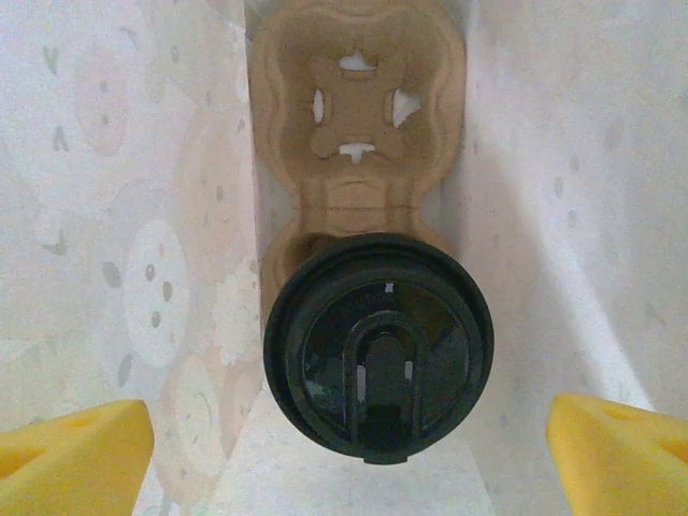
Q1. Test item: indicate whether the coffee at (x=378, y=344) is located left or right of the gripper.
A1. Right

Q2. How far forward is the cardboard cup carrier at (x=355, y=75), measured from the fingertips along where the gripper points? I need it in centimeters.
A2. 20.2 cm

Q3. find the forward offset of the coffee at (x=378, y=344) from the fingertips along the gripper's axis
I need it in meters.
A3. 0.050 m

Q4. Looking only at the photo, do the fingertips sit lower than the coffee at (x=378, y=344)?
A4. Yes

